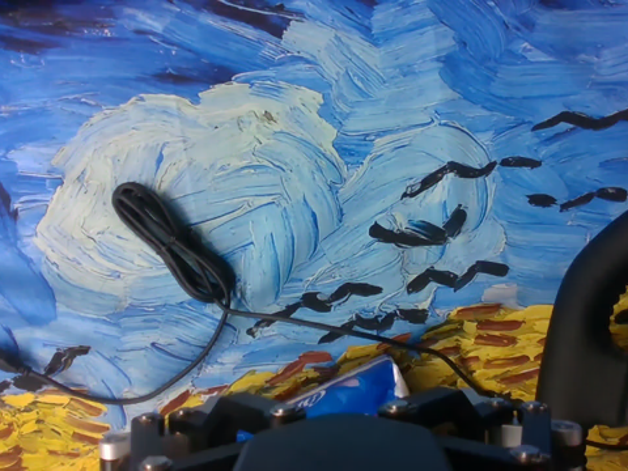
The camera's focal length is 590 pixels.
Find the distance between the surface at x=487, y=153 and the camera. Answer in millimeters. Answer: 420mm
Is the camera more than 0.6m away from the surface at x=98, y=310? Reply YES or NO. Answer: NO
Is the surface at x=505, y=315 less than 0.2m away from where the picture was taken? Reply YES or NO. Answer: NO
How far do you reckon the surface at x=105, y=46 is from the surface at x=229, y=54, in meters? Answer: 0.088m
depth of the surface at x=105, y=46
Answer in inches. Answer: 17.0in
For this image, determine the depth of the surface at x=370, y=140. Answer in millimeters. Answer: 423mm
